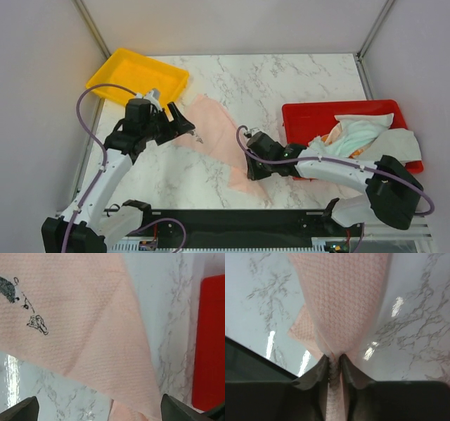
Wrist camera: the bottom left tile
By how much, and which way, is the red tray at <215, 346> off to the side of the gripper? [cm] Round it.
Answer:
right by 21cm
